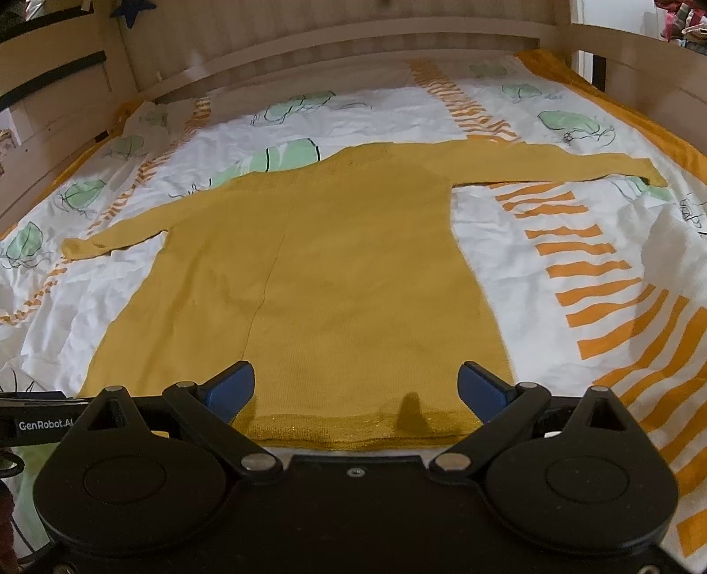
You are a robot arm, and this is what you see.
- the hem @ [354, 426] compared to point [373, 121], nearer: the hem @ [354, 426]
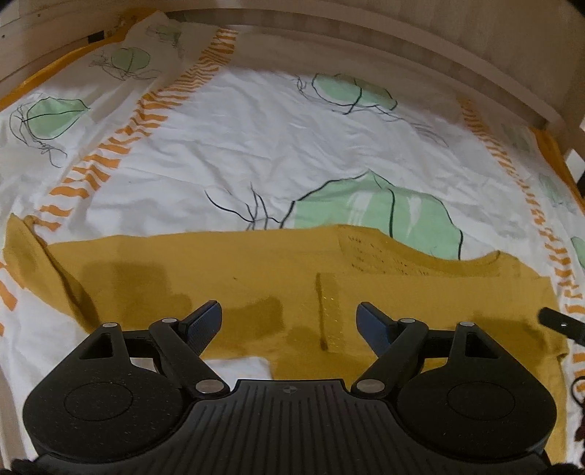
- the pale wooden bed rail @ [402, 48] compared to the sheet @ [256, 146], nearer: the sheet
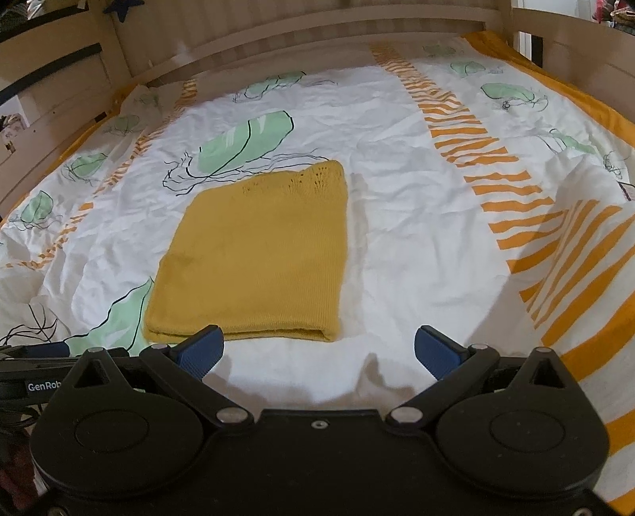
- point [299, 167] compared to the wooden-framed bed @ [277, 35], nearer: point [299, 167]
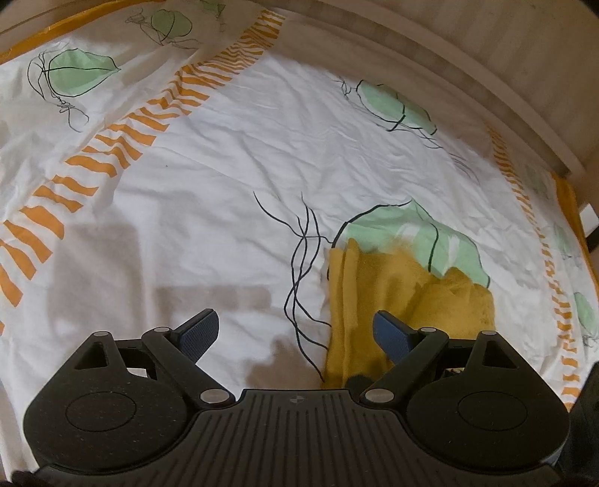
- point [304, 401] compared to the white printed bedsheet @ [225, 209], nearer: point [304, 401]
